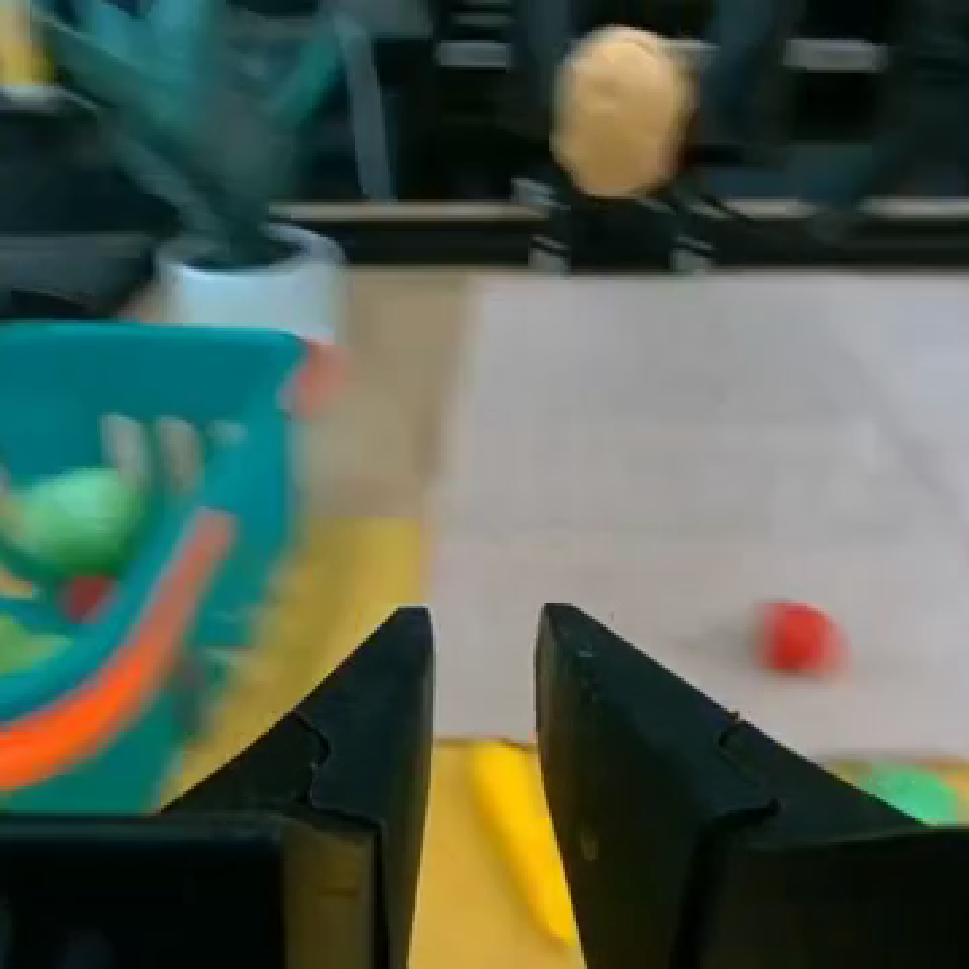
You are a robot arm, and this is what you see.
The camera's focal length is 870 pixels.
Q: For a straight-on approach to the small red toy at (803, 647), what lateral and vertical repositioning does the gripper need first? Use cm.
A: Right by 12.9 centimeters, down by 10.0 centimeters
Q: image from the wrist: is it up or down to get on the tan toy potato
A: Up
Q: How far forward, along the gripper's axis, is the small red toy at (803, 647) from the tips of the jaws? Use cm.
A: 17.2 centimeters
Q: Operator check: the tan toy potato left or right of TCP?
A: Right
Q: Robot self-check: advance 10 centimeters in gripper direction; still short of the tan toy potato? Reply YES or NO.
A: YES
